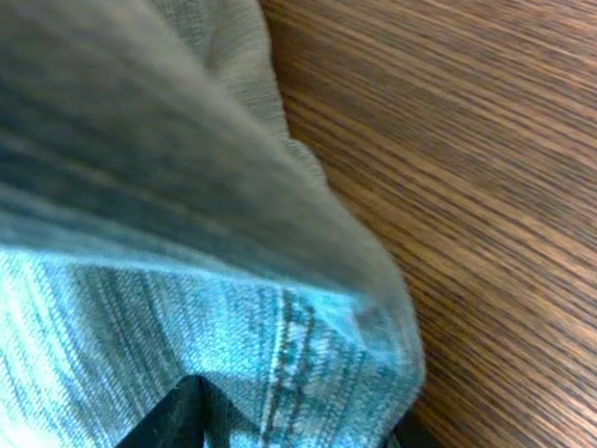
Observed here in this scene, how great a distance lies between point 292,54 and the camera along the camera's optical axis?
12.2 cm

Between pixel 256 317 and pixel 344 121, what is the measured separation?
53 millimetres

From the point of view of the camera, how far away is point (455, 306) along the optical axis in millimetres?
99

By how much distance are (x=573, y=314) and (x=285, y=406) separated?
0.059 m

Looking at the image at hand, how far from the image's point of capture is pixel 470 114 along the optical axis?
0.332 ft

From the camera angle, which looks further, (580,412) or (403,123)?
(403,123)

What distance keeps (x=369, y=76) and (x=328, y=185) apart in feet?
0.092

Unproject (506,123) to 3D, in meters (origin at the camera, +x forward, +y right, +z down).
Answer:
(0.098, 0.044, -0.021)

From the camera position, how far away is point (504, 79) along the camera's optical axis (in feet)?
0.325

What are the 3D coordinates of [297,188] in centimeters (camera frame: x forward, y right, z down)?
(10.0, 0.0, -0.8)

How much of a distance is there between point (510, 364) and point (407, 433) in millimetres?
38

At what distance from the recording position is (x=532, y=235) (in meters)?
0.094

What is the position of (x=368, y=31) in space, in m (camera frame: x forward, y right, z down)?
(0.114, 0.017, -0.048)

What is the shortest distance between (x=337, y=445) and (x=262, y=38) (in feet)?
0.324

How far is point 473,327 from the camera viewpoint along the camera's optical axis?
0.319 feet

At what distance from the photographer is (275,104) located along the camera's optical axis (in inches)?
4.66

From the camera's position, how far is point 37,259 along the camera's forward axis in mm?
104

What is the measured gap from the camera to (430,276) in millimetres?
102

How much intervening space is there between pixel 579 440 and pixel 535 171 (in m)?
0.053
